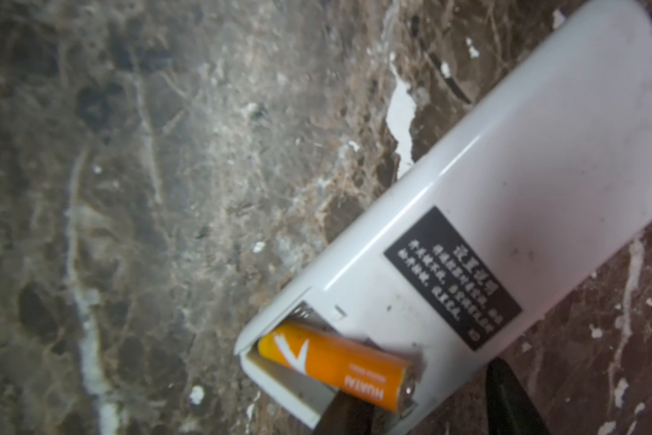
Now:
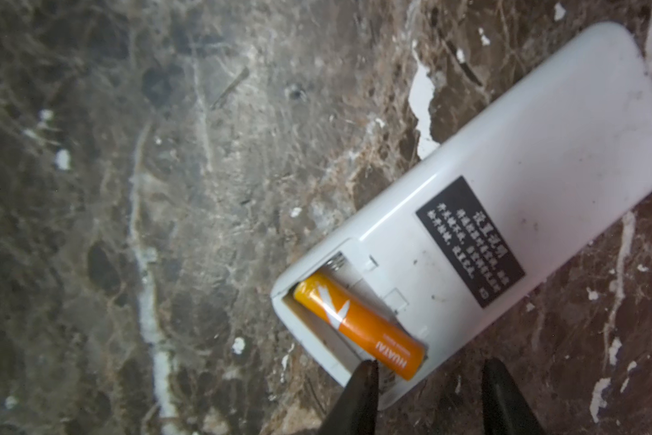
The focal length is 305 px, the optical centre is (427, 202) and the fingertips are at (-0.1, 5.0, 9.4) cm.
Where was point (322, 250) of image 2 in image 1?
[285, 299]
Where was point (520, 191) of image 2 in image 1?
[509, 217]
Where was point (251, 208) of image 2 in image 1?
[207, 243]
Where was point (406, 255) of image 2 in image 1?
[377, 301]
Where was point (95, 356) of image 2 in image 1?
[31, 410]
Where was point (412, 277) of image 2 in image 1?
[387, 324]
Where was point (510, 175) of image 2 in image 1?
[496, 200]
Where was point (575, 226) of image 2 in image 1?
[581, 250]
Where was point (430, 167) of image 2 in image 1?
[401, 195]
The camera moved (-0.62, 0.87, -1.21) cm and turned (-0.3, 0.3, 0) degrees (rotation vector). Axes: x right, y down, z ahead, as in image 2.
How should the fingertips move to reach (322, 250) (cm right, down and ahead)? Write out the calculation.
Match in image 1: (285, 299)
Lens distortion: small
With the camera's turn undone = (285, 299) rotated by (0.3, -0.3, 0) degrees = (283, 297)
Shift in y = 297 - 250 = 47 px
Pixels from centre = 297 - 202 = 95 px
Depth = (focal length × move down - pixels from centre × move ahead) / shift = (305 × 0.87 - 95 × (-1.21)) / 47 = (265.35 - (-114.95)) / 47 = 380.3 / 47 = 8.1 cm
Right of the camera = (x - centre x) × depth / focal length = (322 - 427) × 8.1 / 305 = -2.8 cm
Down from the camera = (y - centre y) × depth / focal length = (250 - 202) × 8.1 / 305 = 1.3 cm
Offset = (right, down, depth) - fingertips = (-2.8, 1.3, 8.1) - (-0.1, 5.0, 9.4) = (-2.7, -3.7, -1.3) cm
Between the fingers? no
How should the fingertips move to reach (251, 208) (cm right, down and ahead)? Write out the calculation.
Match in image 1: (207, 243)
Lens distortion: small
With the camera's turn undone = (207, 243) rotated by (0.3, -0.3, 0) degrees = (205, 242)
Shift in x = 205 - 251 = -46 px
Pixels from centre = 205 - 427 = -222 px
Depth = (focal length × move right - pixels from centre × move ahead) / shift = (305 × (-0.62) - (-222) × (-1.21)) / (-46) = (-189.1 - 268.62) / (-46) = -457.72 / (-46) = 10.0 cm
Right of the camera = (x - centre x) × depth / focal length = (251 - 427) × 10.0 / 305 = -5.8 cm
Down from the camera = (y - centre y) × depth / focal length = (208 - 202) × 10.0 / 305 = 0.2 cm
Offset = (right, down, depth) - fingertips = (-5.8, 0.2, 10.0) - (-0.1, 5.0, 9.4) = (-5.7, -4.8, 0.6) cm
Between the fingers? no
